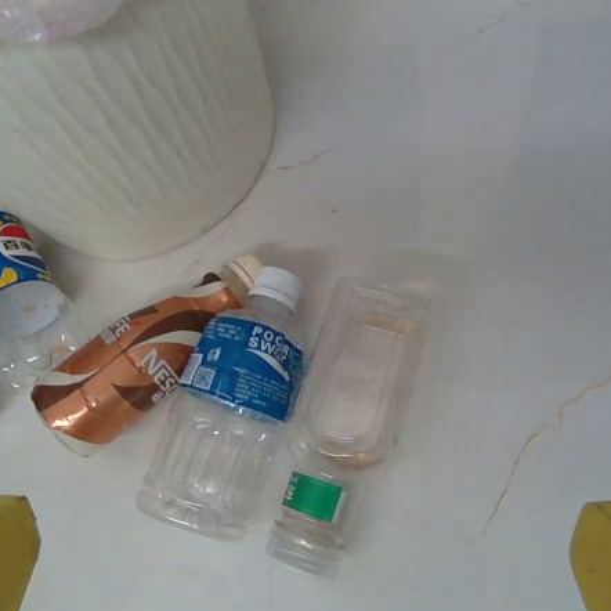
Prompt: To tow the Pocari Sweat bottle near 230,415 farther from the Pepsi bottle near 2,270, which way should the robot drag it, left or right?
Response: right

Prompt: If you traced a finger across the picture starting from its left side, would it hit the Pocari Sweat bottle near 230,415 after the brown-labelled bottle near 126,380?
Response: yes

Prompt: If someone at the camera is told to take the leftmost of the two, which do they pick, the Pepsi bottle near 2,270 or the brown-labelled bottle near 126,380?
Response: the Pepsi bottle

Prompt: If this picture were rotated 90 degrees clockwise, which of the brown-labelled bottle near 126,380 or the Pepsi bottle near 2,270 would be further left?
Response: the brown-labelled bottle

